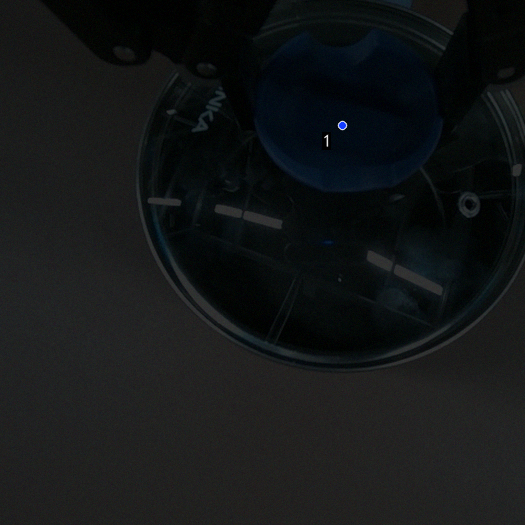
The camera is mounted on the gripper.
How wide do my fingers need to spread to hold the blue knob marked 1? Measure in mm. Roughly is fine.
60 mm

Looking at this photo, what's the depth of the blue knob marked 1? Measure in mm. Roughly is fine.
140 mm

